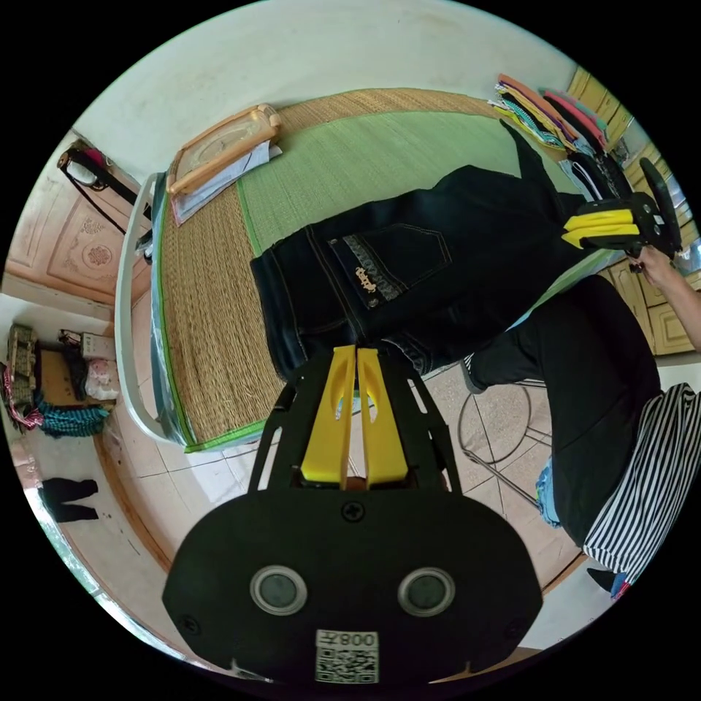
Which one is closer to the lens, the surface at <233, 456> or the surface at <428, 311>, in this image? surface at <428, 311>
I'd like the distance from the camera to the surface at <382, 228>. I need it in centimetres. 30
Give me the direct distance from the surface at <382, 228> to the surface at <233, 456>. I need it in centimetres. 115
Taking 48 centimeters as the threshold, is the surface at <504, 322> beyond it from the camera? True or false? False.
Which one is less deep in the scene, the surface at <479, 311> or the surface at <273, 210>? surface at <479, 311>
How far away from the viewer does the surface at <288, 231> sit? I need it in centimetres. 34
